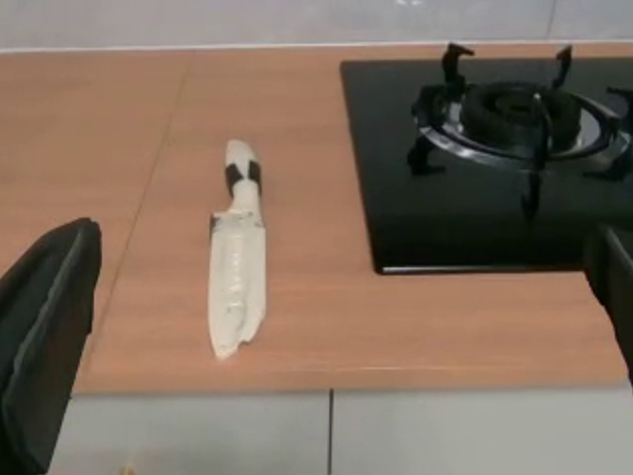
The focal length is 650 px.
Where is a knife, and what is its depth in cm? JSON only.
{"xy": [236, 246], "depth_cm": 48.8}
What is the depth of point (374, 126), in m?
0.660
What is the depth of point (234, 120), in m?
0.682
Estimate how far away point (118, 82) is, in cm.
75.8
